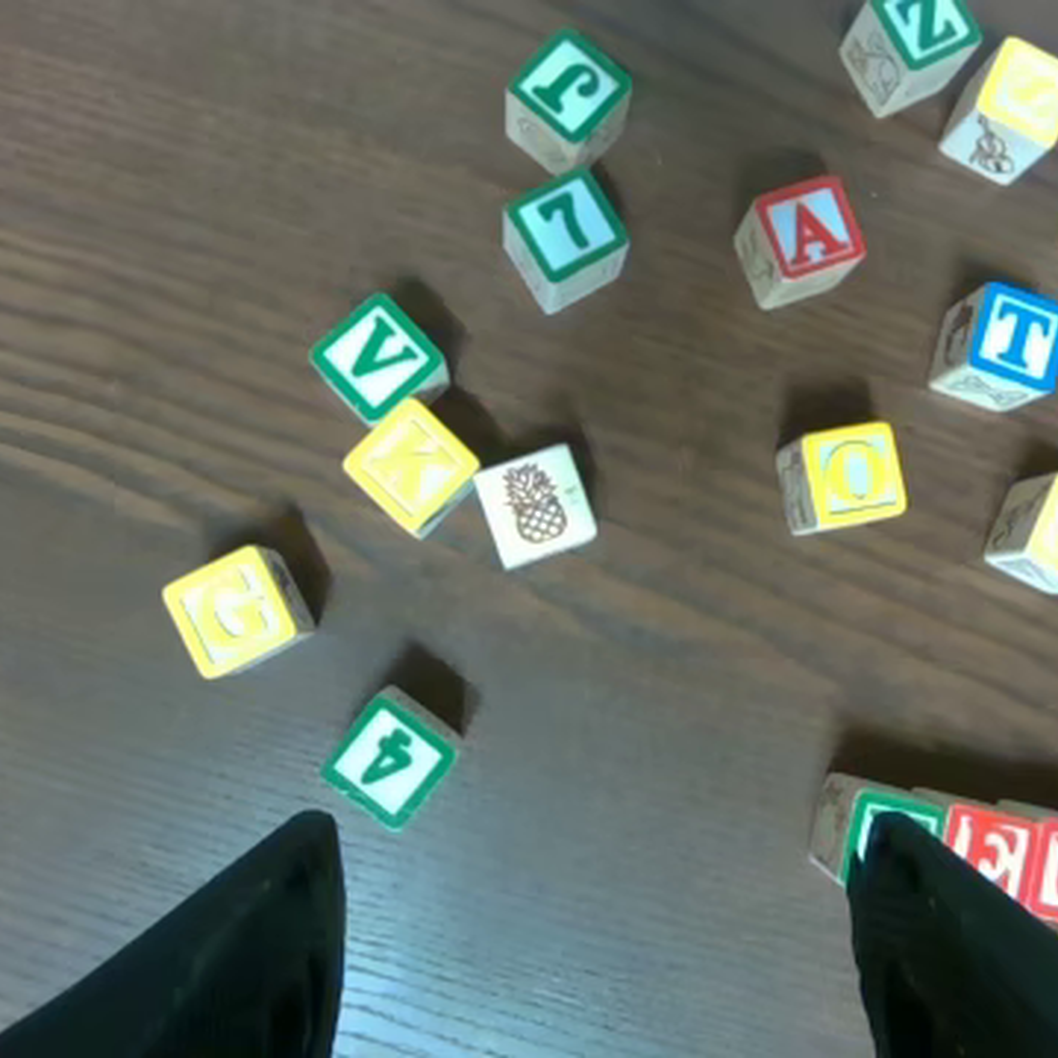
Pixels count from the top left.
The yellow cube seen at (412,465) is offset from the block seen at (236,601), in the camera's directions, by 50 mm right, 40 mm up and 8 mm forward.
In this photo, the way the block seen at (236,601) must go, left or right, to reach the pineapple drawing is right.
